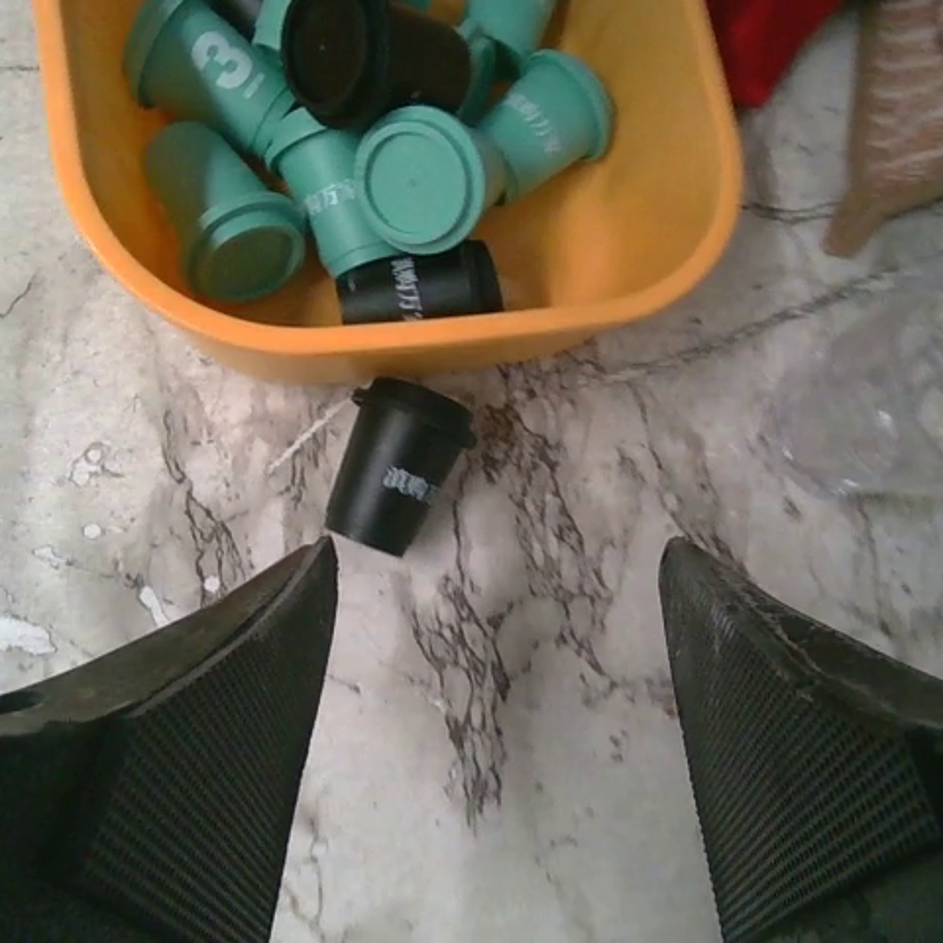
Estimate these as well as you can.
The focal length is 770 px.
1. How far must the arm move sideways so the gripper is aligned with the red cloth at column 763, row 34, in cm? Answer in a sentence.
The left-right offset of the red cloth with respect to the end effector is 9.3 centimeters right.
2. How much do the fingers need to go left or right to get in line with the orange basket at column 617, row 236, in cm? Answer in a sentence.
Relative to the jaws, the side-to-side position of the orange basket is 4.0 centimeters right.
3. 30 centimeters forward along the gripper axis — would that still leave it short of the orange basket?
No
